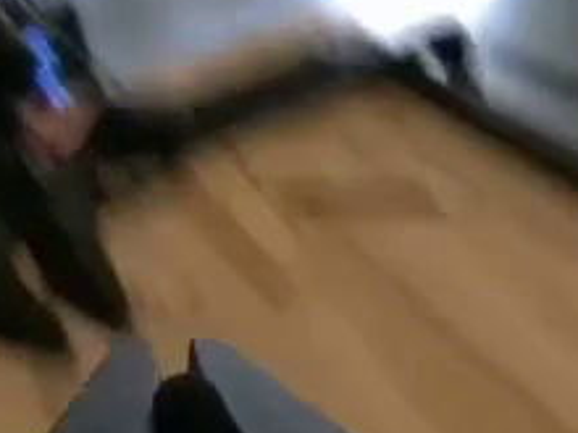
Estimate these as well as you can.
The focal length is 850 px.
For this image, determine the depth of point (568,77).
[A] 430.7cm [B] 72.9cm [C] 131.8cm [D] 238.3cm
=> D
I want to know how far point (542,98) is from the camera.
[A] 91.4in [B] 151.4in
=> A
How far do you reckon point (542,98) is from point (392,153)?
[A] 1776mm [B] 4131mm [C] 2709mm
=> A
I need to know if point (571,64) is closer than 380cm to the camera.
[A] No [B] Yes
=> B
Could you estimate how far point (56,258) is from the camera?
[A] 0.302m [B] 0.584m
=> A
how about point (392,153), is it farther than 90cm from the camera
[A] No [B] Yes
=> A
